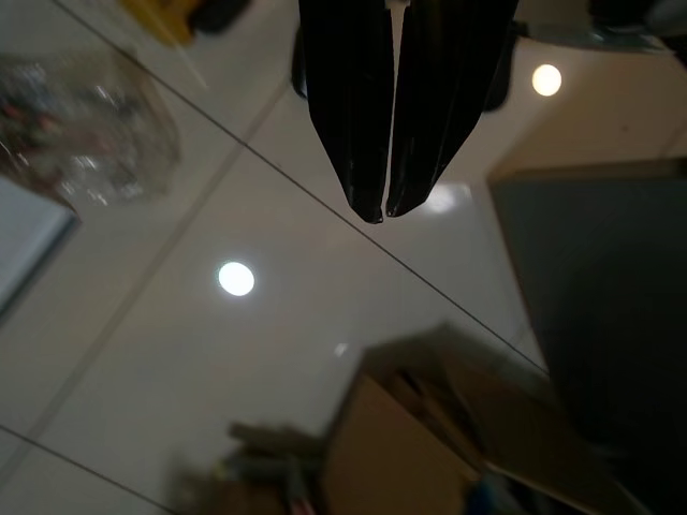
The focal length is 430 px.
Question: depth from camera for the floor @ <269, 215>
Answer: Close to 69.1 cm.

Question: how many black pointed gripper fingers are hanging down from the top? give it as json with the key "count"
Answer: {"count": 2}

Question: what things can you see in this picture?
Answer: there's a shiny tiled floor, an open cardboard box, a clear plastic bag, a big dark grey panel-like thing, something yellow and black, and the black gripper jaws.

Question: I want the depth gap: how far behind the point at <492, 456> is the point at <417, 270>?
Answer: About 27.1 cm further away.

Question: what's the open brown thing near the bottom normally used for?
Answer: it's normally used for packing, storing or shipping stuff.

Question: Depth estimate for the point at <190, 212>, please.
Answer: 66.5 cm.

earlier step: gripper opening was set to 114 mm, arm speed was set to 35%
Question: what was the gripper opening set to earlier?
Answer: the gripper opening was set to 114 mm.

